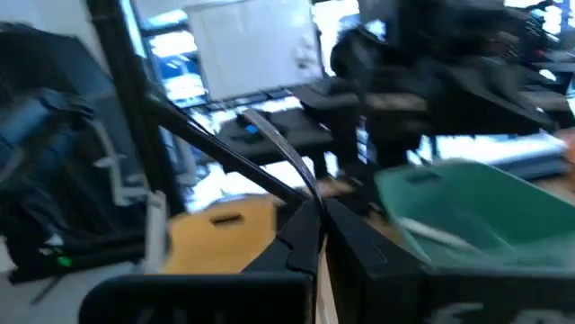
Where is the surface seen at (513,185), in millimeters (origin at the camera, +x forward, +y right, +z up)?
(338, 258, -28)

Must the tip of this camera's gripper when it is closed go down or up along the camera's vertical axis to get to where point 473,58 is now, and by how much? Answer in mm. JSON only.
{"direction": "up", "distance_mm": 113}

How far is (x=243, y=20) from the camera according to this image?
268.6 centimetres

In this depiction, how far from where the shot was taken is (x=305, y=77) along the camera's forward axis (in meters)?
2.96

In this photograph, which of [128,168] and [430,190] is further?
[128,168]

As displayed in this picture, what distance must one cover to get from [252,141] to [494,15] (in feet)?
2.07

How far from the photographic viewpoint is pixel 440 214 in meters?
0.43

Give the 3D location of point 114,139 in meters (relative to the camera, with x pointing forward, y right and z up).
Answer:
(1.775, -1.097, 0.140)

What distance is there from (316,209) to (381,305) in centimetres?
4.4

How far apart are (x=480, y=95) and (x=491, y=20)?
2.99 inches

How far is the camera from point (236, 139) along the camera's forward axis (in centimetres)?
86.8

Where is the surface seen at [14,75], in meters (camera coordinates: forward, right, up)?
(2.118, -2.044, 0.635)

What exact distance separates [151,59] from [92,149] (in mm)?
1291

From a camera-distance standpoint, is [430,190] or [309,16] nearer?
[430,190]

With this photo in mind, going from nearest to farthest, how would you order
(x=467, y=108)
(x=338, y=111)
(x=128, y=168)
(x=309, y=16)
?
(x=467, y=108) → (x=338, y=111) → (x=128, y=168) → (x=309, y=16)

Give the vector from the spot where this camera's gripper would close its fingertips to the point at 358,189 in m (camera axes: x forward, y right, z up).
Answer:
(0.405, 0.105, -0.030)

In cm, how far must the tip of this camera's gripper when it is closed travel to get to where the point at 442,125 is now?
21.7

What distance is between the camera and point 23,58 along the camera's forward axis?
212.4cm

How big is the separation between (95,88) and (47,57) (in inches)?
15.14

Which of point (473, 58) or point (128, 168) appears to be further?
point (128, 168)

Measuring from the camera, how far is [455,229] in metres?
0.39

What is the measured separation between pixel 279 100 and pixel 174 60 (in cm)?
115.7

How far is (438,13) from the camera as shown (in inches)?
11.20

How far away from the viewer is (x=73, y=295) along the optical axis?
1.360 feet

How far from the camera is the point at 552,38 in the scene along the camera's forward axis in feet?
6.36

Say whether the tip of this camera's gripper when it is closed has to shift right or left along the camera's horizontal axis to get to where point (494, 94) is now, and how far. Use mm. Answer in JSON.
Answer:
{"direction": "right", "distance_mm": 159}

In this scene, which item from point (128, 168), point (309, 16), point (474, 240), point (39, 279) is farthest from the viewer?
point (309, 16)
